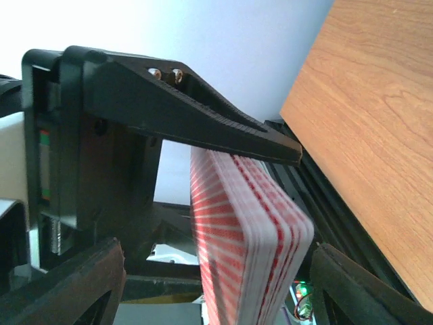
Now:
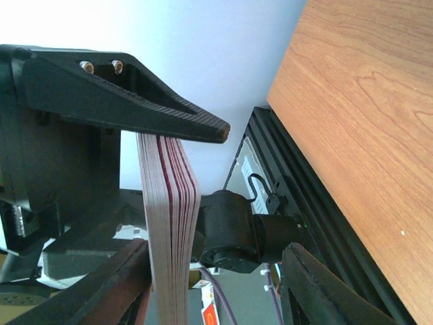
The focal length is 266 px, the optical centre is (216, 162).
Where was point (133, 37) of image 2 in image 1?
[150, 45]
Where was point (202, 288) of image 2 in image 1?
[202, 303]
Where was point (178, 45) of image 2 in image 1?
[195, 55]
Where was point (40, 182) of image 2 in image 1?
[91, 192]
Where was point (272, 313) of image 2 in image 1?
out of view
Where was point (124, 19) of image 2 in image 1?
[142, 27]
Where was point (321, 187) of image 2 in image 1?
[340, 205]
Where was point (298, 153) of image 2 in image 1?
[313, 169]
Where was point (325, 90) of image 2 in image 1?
[347, 107]
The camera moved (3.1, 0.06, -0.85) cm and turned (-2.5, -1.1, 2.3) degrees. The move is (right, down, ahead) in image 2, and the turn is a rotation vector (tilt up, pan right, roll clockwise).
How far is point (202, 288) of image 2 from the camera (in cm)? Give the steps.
In image 1: (202, 303)
Lens distortion: small
Corrected for the turn = (202, 303) rotated by (2.5, 1.1, -2.3) degrees = (213, 289)
Shift in x = 213 − 202 = 11 px
Pixels from centre = 213 − 216 = -3 px
Depth = (focal length × move right − pixels from centre × move ahead) / shift = (266 × 3.1 − (-3) × (-0.85)) / 11 = (824.6 − 2.55) / 11 = 822.05 / 11 = 74.7 cm
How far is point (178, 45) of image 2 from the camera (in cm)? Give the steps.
In image 1: (195, 55)
Lens distortion: small
Corrected for the turn = (195, 55) rotated by (2.5, 1.1, -2.3) degrees = (195, 42)
Shift in x = 195 − 178 = 17 px
Pixels from centre = 195 − 216 = -21 px
Depth = (focal length × move right − pixels from centre × move ahead) / shift = (266 × 3.1 − (-21) × (-0.85)) / 17 = (824.6 − 17.85) / 17 = 806.75 / 17 = 47.5 cm
